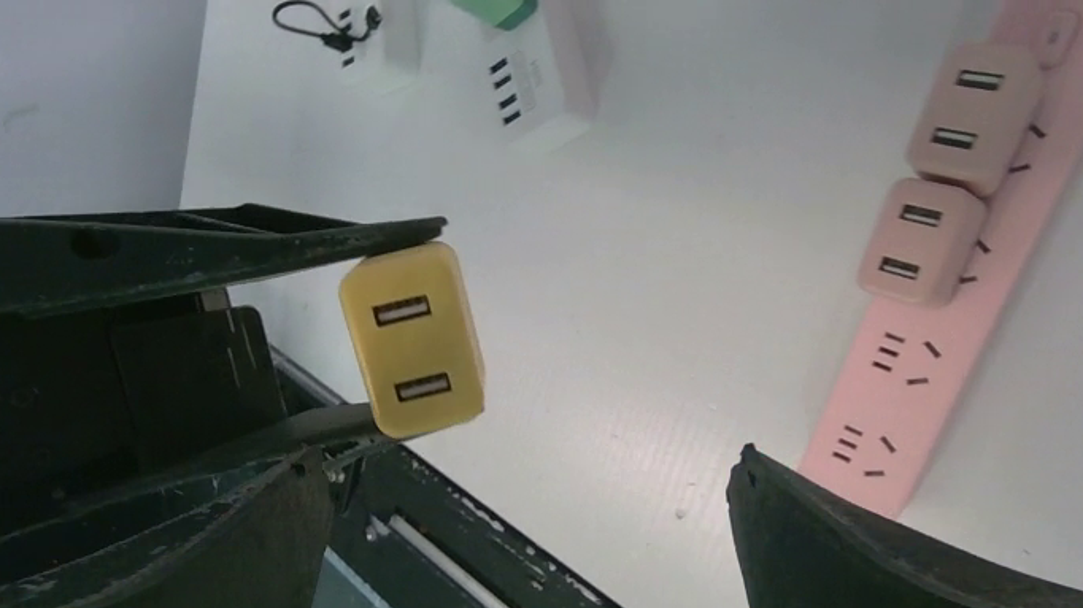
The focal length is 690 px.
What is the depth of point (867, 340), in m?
0.281
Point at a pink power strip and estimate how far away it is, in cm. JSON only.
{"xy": [917, 345], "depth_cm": 26.9}
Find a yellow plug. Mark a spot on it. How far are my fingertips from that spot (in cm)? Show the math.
Where the fingertips would meet: at (530, 458), depth ≈ 14.9 cm
Yellow plug: at (404, 292), depth ≈ 15.0 cm
Ahead = object depth - fingertip depth = 15.0 - 14.9 = 0.1 cm
Right of the fingertips ≈ -2.8 cm
Down from the fingertips ≈ -3.6 cm
Distance = √(ahead² + right² + down²) = √(0.1² + (-2.8)² + (-3.6)²) = 4.6 cm
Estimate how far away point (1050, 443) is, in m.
0.268
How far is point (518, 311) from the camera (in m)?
0.427
